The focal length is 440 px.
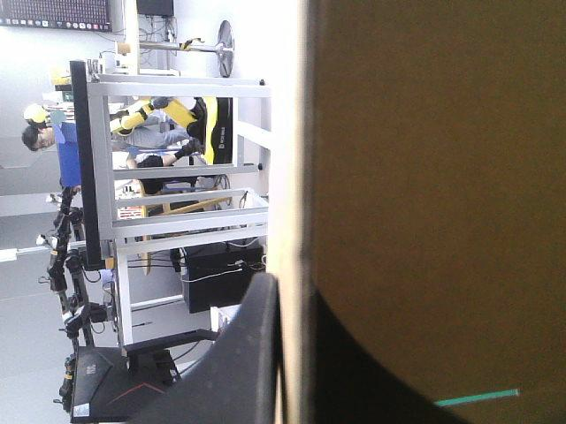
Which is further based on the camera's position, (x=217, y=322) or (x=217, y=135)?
(x=217, y=135)

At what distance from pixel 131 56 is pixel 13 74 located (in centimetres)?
180.5

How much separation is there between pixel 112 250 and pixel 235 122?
113.0 centimetres

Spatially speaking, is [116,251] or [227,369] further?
[116,251]

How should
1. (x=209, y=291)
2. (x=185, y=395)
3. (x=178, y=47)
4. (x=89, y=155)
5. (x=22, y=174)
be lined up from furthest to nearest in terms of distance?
(x=22, y=174), (x=178, y=47), (x=209, y=291), (x=89, y=155), (x=185, y=395)

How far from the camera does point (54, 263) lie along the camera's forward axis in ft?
5.266

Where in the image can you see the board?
(442, 177)

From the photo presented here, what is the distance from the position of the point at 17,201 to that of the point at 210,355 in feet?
15.933

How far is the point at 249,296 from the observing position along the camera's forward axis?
0.101 meters

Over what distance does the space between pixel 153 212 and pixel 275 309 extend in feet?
9.095

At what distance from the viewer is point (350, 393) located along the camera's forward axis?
6.5cm

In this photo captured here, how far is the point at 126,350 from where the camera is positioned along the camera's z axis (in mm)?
1406

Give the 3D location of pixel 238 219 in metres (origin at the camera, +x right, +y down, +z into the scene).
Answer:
(-0.168, 0.120, 1.783)

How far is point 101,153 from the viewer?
148.3cm

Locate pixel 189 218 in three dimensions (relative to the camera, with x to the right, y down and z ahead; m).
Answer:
(-0.345, 0.109, 1.683)

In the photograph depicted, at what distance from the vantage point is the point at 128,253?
163.2cm

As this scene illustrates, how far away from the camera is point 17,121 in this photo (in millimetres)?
4107

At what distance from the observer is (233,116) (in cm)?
257.2
